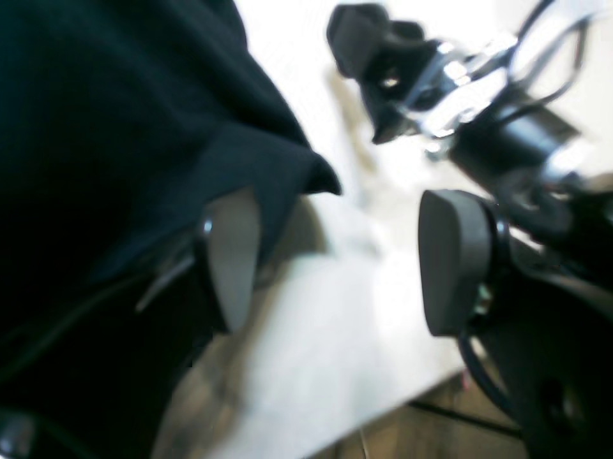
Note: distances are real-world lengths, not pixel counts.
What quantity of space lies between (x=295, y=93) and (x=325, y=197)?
7.0cm

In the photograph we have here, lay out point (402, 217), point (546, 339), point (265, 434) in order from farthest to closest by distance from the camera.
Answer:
point (402, 217) > point (265, 434) > point (546, 339)

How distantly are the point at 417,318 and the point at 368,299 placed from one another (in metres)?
0.044

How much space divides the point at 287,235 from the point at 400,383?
121 millimetres

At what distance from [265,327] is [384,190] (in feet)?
0.410

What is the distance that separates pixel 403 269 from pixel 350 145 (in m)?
0.094

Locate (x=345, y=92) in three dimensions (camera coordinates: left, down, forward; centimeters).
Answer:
(-2.8, -9.6, 24.4)

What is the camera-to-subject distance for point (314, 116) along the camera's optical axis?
22.9cm

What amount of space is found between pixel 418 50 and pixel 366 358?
17.8 cm

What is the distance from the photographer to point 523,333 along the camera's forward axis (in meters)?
0.071

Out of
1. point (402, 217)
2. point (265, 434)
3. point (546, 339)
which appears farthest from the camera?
point (402, 217)

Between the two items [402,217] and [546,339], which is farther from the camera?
[402,217]

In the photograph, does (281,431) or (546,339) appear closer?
(546,339)

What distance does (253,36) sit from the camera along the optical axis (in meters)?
0.220

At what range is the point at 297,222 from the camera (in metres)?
0.208

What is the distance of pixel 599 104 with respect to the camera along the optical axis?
499 mm

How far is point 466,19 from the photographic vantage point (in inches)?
13.14

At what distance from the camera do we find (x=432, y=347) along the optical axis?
235 mm

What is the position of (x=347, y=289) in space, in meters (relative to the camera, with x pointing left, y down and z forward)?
(-0.026, 0.037, 0.214)

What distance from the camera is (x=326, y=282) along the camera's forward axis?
20.8 centimetres

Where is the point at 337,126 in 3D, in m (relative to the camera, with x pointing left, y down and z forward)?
(-0.022, -0.070, 0.235)

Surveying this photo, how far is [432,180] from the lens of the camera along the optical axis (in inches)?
10.55
